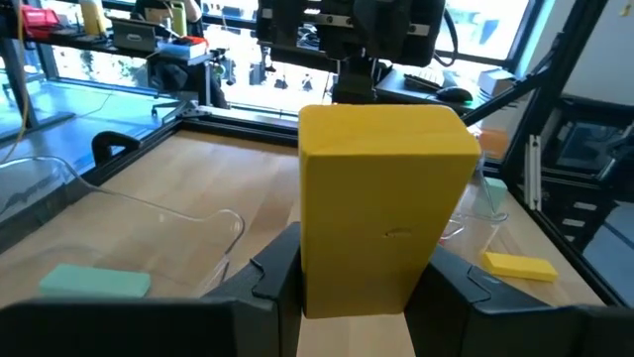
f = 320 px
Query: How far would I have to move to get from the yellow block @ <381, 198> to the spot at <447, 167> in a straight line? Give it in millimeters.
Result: 15mm.
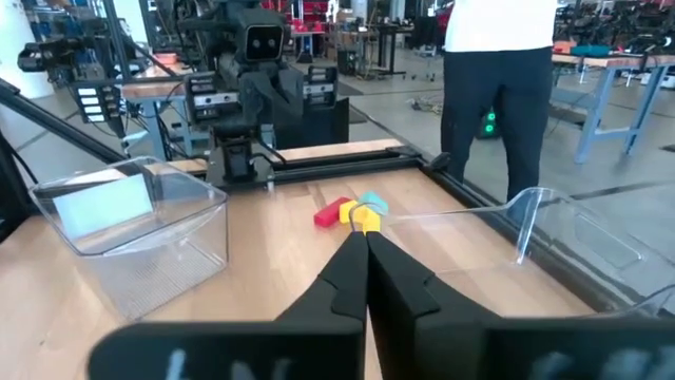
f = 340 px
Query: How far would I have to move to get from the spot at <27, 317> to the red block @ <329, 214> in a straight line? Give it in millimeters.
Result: 377mm.
